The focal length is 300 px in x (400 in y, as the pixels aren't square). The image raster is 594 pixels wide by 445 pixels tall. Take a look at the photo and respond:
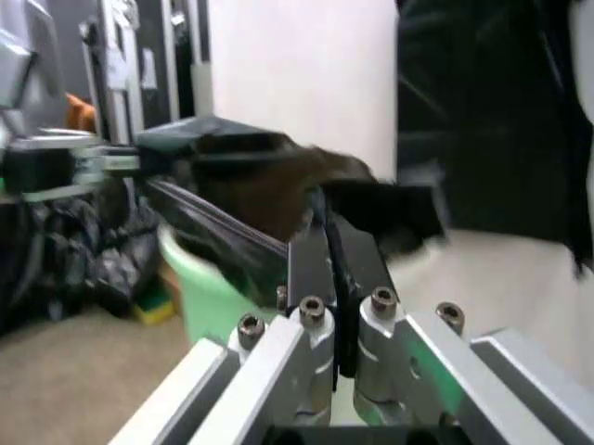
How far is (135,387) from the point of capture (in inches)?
20.42

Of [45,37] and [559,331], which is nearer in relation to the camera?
[559,331]

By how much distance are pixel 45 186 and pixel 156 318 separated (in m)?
0.455

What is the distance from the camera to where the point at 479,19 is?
38.8 cm

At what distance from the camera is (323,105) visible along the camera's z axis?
621mm

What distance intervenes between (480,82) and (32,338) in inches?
35.19

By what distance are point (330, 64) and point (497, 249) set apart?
382mm

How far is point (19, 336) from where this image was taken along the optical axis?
24.80 inches

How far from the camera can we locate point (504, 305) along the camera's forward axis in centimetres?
44.5

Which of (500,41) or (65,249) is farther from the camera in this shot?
(65,249)

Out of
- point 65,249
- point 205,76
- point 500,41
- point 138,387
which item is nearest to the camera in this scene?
point 500,41

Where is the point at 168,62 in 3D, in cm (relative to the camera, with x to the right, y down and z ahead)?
(-50.0, -48.5, 118.4)

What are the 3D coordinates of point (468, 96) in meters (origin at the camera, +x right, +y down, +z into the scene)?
(0.241, -0.134, 0.413)

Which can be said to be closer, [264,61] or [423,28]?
[423,28]

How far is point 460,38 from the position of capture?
406mm

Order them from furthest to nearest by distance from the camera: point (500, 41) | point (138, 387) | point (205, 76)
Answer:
point (205, 76) > point (138, 387) > point (500, 41)

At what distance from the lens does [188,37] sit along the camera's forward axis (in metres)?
1.341

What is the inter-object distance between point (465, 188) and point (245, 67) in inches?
22.58

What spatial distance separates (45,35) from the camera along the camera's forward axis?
138.2 cm

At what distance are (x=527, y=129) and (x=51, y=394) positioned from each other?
78.4cm

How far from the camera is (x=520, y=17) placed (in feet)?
1.171

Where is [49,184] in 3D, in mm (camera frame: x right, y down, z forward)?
(-211, -27, 255)

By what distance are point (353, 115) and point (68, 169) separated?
460 mm
